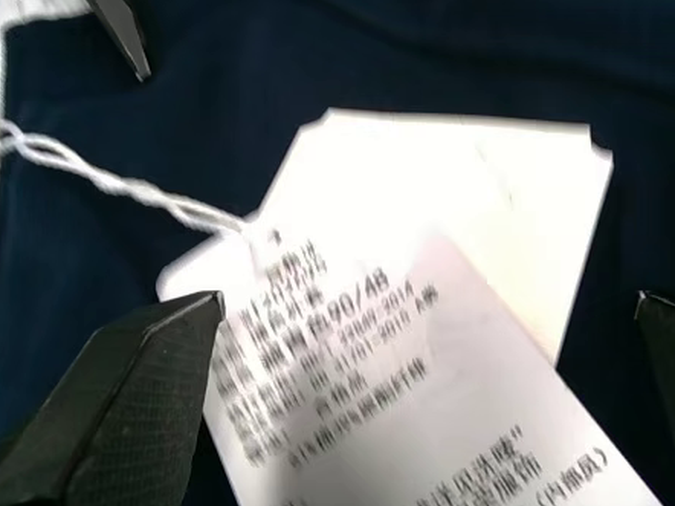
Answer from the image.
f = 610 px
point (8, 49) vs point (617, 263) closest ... Point (617, 263)
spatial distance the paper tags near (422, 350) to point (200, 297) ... 0.04 metres
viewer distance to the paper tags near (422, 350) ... 0.10 metres
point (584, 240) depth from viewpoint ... 0.10 metres
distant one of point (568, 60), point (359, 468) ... Point (568, 60)
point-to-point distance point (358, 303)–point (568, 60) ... 0.07 metres
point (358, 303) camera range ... 0.11 metres
